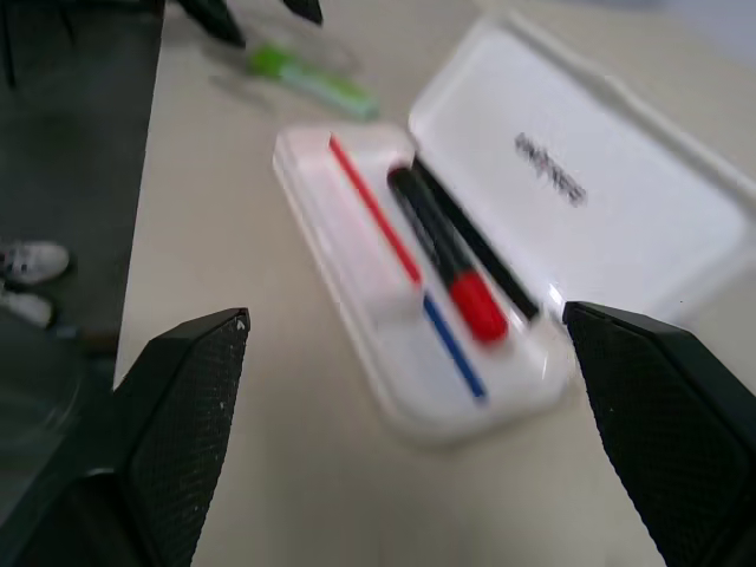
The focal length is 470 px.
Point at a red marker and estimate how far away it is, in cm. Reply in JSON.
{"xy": [463, 282], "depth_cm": 24.5}
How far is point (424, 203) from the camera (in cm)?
27.8
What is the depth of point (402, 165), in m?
0.300
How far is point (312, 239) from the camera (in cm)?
26.8
